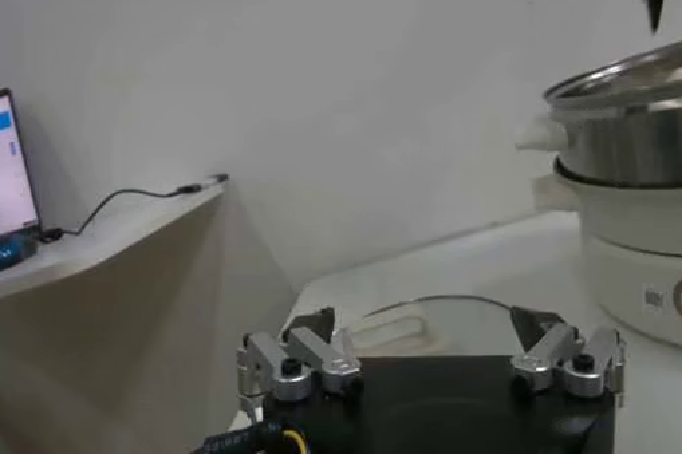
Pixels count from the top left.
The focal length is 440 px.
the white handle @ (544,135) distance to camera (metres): 0.39
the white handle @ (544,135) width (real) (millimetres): 43
